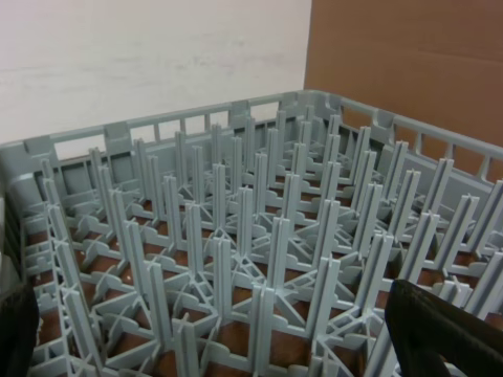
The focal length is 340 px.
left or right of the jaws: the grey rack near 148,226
left
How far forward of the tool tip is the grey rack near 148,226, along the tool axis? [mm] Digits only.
269
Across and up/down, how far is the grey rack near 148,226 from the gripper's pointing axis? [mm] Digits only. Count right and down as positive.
[-78, 135]
